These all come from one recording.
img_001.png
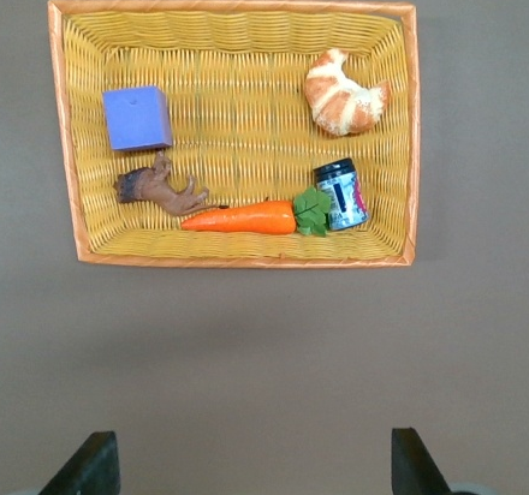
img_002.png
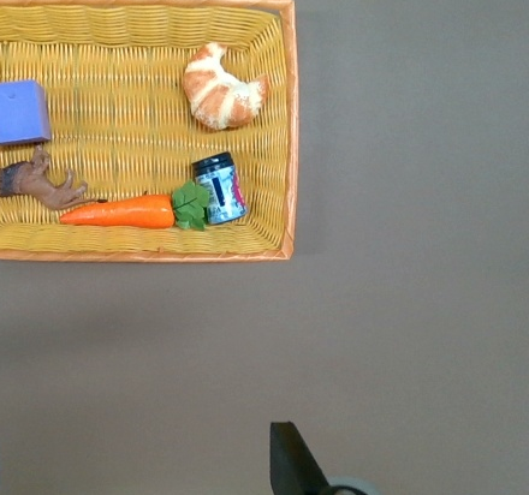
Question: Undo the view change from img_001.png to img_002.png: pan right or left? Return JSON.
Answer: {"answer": "left"}

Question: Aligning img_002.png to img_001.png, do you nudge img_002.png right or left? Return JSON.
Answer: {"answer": "right"}

